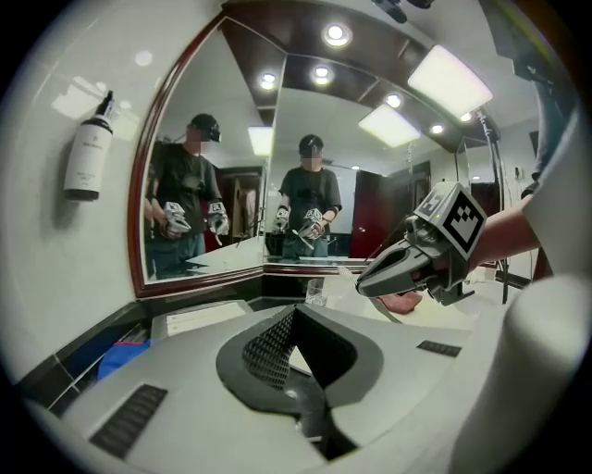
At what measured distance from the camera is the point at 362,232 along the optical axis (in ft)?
6.214

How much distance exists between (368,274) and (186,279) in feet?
1.355

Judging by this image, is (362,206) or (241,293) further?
(362,206)

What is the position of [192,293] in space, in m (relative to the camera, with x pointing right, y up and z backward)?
(-0.273, -0.163, -0.316)

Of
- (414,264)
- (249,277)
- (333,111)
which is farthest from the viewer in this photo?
(333,111)

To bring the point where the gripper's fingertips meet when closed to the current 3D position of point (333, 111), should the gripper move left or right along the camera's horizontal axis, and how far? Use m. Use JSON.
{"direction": "right", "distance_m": 0.375}

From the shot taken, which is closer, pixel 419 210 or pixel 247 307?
pixel 419 210

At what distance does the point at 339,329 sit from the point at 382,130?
4.236ft

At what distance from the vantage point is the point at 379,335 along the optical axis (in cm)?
5.2

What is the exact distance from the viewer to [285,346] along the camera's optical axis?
0.080 m

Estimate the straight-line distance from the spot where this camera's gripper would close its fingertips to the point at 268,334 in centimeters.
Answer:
4.9

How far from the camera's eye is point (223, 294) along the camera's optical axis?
383 millimetres

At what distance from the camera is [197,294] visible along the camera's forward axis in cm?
32.4

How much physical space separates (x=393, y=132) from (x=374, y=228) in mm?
1389

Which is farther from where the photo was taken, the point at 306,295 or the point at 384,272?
the point at 306,295

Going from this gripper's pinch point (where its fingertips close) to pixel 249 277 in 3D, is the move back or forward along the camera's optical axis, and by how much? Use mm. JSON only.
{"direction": "forward", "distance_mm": 337}

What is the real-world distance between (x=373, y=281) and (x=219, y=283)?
0.391 metres

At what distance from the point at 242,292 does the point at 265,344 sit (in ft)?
1.396

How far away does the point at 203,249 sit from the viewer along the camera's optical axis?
93.2 centimetres

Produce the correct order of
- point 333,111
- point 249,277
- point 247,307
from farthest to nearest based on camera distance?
point 333,111 > point 249,277 > point 247,307

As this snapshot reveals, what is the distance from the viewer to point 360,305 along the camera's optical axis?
412 millimetres

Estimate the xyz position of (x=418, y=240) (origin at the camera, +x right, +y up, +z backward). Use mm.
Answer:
(172, -8, -154)

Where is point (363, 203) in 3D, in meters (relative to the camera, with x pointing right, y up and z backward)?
(1.025, 0.450, -1.874)

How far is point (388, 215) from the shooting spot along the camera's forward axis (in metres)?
1.921

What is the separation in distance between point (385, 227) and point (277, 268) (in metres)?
2.071

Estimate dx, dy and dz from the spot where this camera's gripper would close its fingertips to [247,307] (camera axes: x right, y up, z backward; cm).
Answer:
(-14.3, -16.4, -26.4)

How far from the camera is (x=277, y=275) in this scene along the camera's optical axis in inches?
19.49
